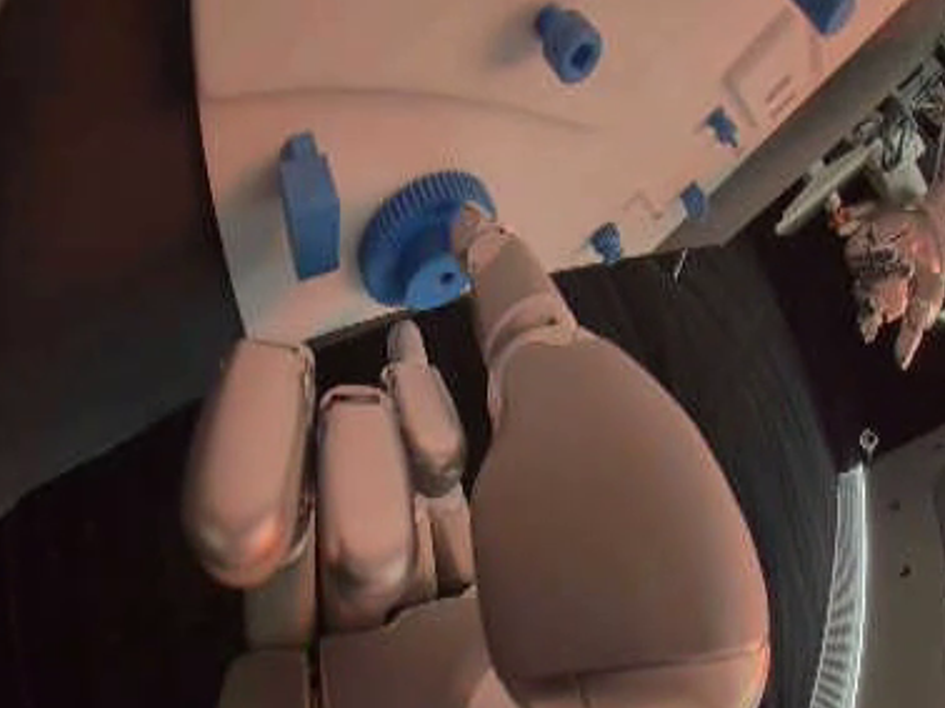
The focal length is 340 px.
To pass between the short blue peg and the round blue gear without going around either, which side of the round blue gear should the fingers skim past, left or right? right
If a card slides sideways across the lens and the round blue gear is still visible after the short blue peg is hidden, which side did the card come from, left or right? right
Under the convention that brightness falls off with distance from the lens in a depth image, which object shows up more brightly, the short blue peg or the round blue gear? the short blue peg
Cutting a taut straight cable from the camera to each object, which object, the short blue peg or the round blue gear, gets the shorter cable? the short blue peg
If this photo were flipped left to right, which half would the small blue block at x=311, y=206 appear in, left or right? right
